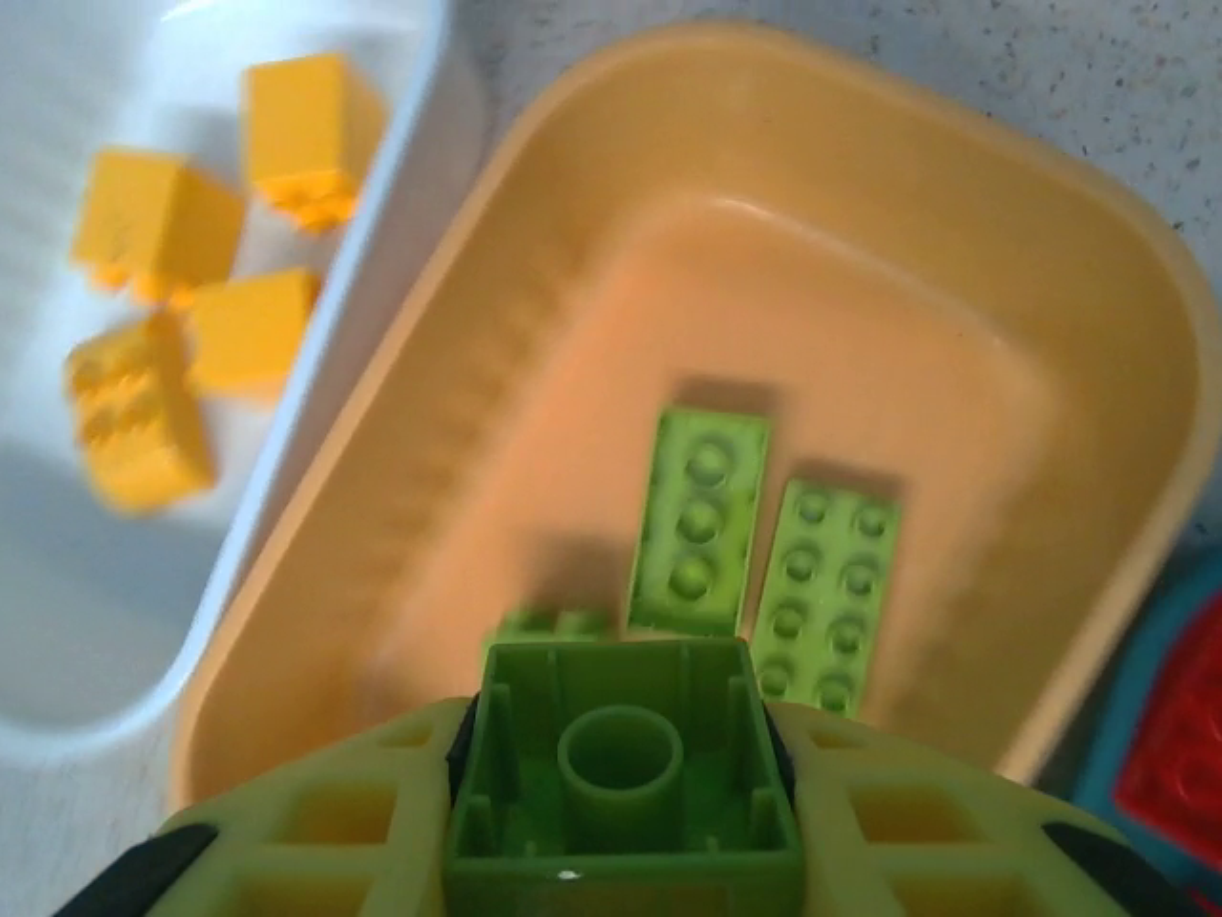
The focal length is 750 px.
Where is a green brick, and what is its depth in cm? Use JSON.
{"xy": [701, 501], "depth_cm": 20.8}
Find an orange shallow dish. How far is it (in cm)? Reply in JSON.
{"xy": [736, 220], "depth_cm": 21.5}
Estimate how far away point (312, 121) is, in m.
0.22
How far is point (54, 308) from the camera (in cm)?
26.4
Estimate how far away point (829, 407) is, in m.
0.21
